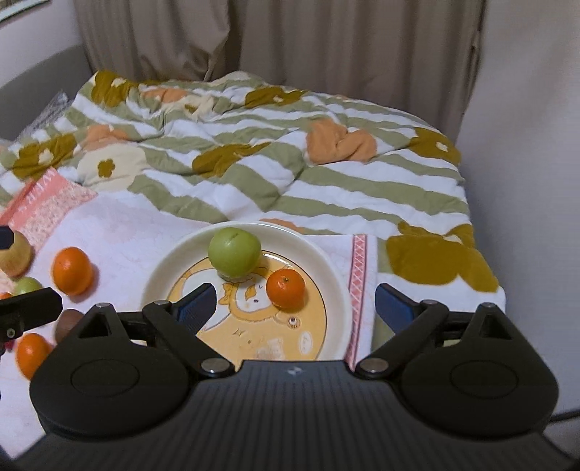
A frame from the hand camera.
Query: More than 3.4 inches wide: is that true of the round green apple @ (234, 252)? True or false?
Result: false
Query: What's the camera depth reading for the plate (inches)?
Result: 9.5 inches
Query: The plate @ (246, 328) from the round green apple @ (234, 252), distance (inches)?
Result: 2.9 inches
